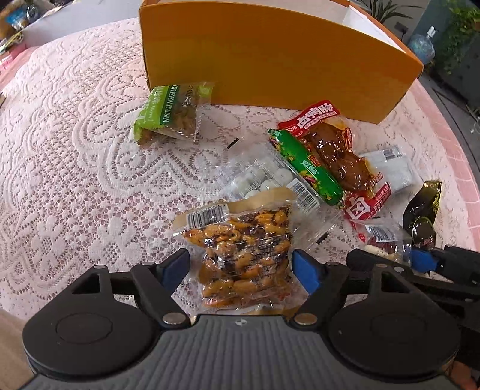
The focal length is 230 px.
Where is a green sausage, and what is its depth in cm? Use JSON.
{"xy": [306, 166], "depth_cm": 18.0}
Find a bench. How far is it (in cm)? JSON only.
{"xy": [75, 156], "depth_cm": 17.8}
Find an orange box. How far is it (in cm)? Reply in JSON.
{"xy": [270, 60], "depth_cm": 17.1}
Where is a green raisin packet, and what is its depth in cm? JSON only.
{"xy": [168, 112], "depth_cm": 16.1}
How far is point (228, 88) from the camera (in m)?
0.200
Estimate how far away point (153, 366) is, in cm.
4.0
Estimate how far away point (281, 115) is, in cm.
22.8
